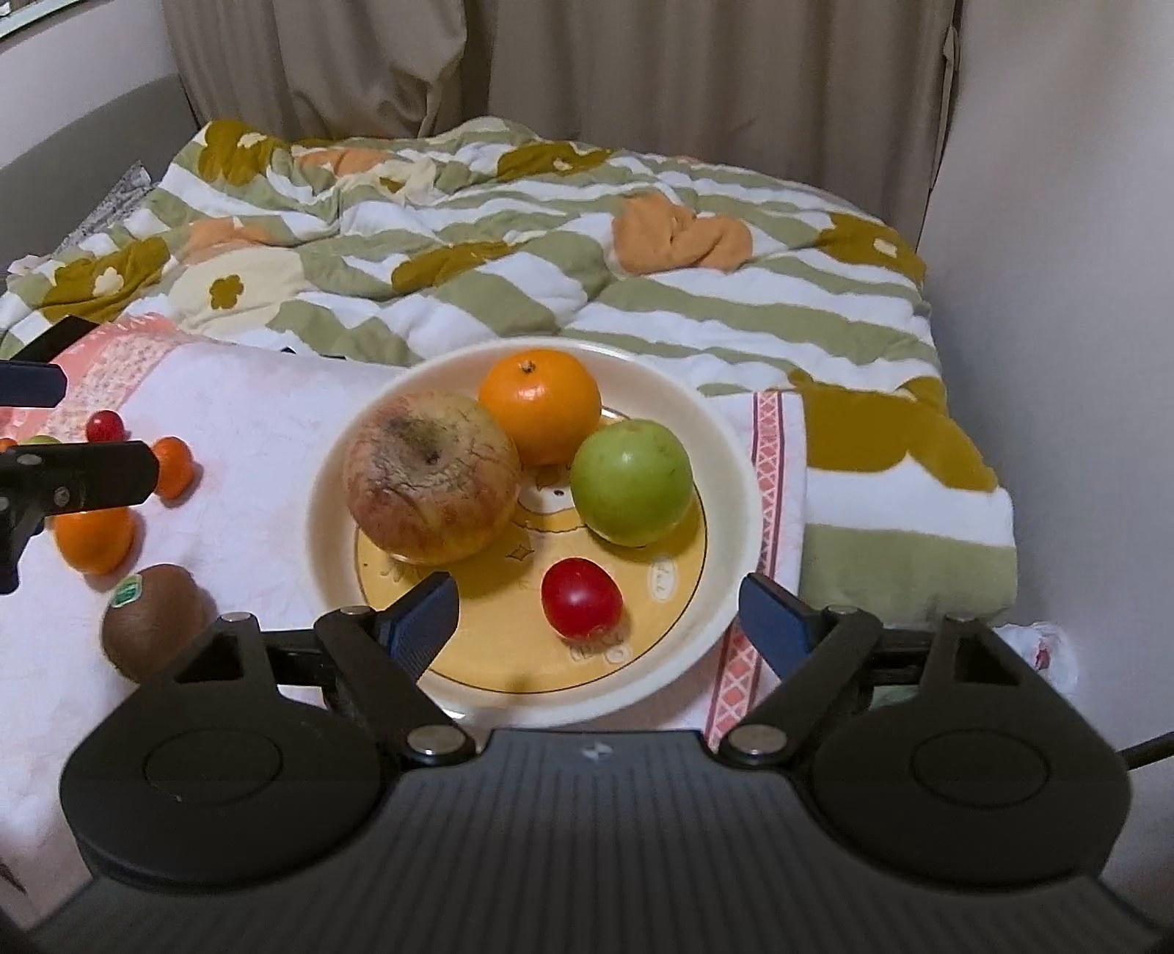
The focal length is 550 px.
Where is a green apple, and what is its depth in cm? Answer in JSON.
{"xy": [629, 472], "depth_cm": 21.8}
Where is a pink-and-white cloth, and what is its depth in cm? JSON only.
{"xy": [258, 415], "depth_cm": 30.0}
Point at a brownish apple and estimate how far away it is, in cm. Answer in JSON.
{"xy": [430, 468], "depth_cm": 19.5}
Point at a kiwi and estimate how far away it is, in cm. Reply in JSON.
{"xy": [156, 610], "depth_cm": 17.5}
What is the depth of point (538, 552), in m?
0.240
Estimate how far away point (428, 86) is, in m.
1.043
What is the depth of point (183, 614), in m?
0.188
